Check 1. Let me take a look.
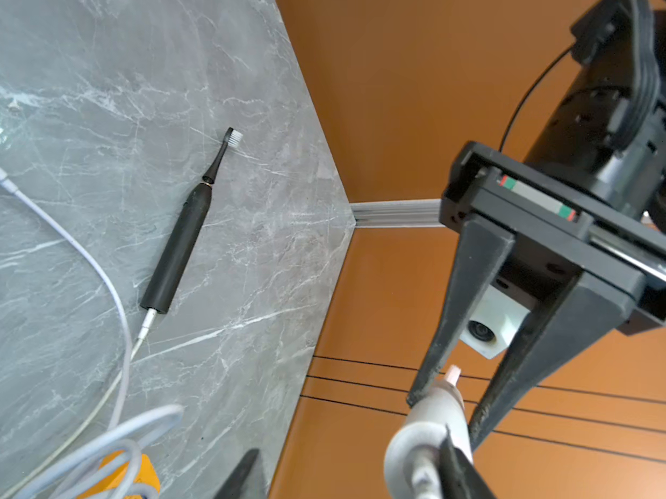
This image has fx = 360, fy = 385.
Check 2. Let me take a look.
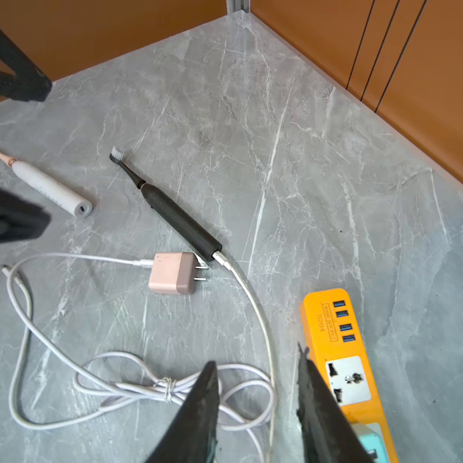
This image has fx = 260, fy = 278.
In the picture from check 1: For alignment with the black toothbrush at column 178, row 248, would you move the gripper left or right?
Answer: left
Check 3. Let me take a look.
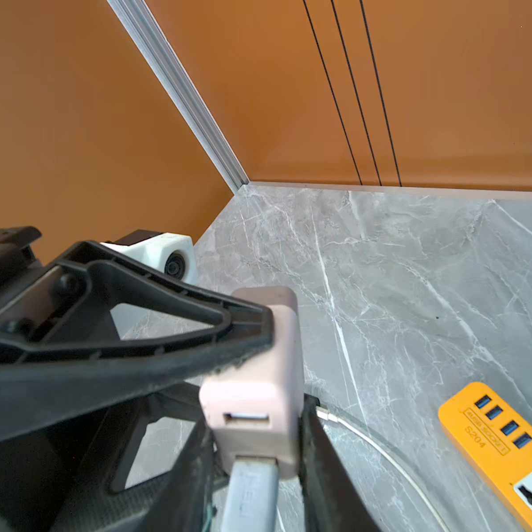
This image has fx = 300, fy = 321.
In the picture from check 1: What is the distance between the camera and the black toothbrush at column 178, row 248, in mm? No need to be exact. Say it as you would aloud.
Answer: three hundred fifty-nine millimetres
